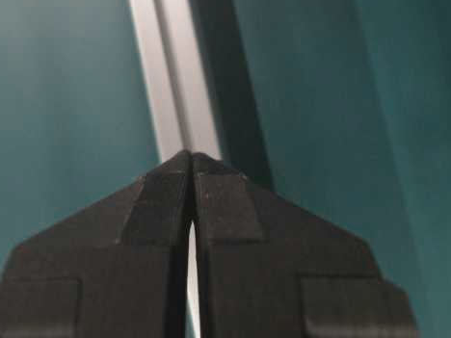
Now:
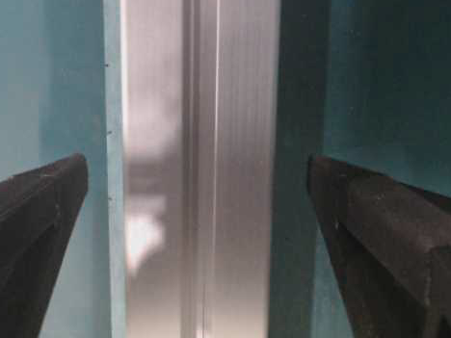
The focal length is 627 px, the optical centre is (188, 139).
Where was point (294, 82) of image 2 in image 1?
[235, 83]
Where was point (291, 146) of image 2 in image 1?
[241, 114]
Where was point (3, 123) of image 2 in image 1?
[104, 133]
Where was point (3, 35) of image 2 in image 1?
[99, 92]
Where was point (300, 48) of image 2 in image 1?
[233, 67]
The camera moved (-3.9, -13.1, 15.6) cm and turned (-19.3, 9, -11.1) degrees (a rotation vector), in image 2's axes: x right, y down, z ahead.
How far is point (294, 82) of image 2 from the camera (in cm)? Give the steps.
In image 1: (235, 83)
Lens distortion: small
Corrected for the turn = (235, 83) rotated by (19.3, -9, 11.1) degrees = (168, -143)
Shift in y = -143 − 82 = -225 px
Pixels from centre = -143 − 139 = -282 px
Depth = (focal length × move down − pixels from centre × move ahead) / shift = (627 × (-13.1) − (-282) × 15.6) / (-225) = (-8213.7 − (-4399.2)) / (-225) = -3814.5 / (-225) = 17.0 cm
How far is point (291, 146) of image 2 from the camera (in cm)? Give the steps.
In image 1: (241, 114)
Lens distortion: small
Corrected for the turn = (241, 114) rotated by (19.3, -9, 11.1) degrees = (168, -106)
Shift in y = -106 − 146 = -252 px
Pixels from centre = -106 − 139 = -245 px
Depth = (focal length × move down − pixels from centre × move ahead) / shift = (627 × (-13.1) − (-245) × 15.6) / (-252) = (-8213.7 − (-3822)) / (-252) = -4391.7 / (-252) = 17.4 cm
